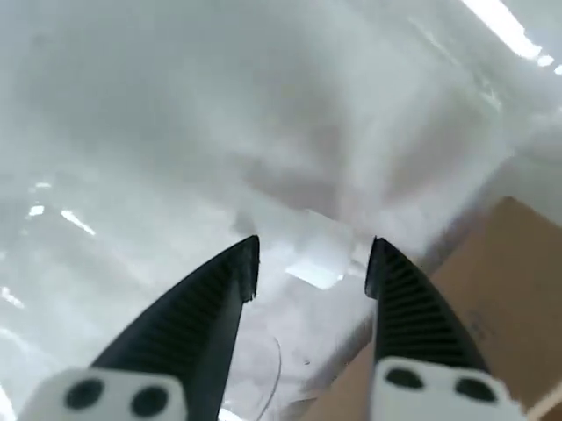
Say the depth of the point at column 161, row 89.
0.118 meters.
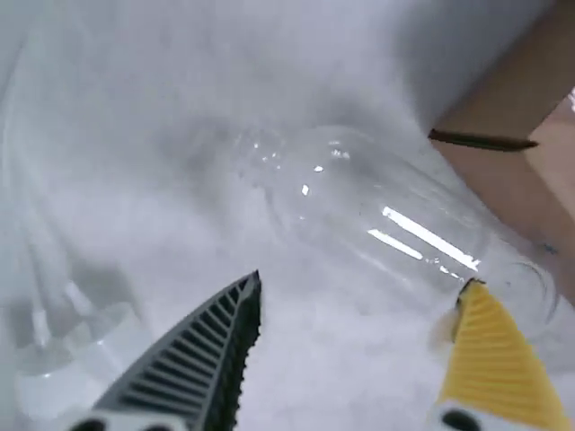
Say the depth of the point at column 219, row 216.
0.146 meters.
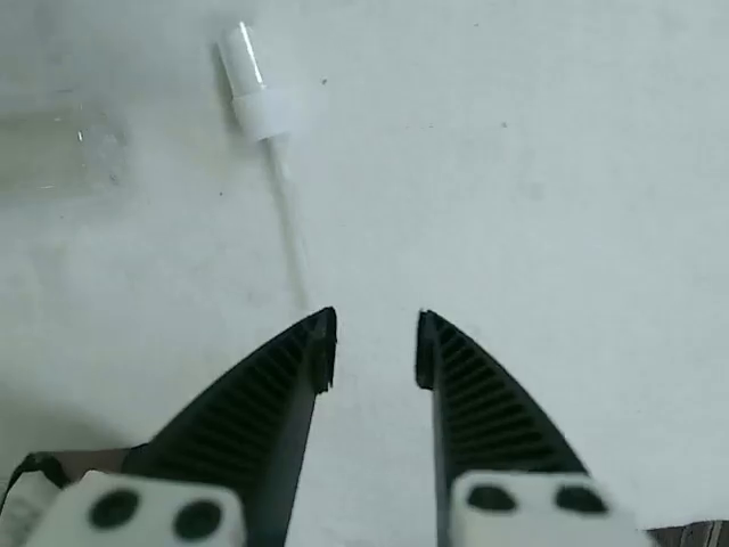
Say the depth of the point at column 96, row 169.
0.214 meters.
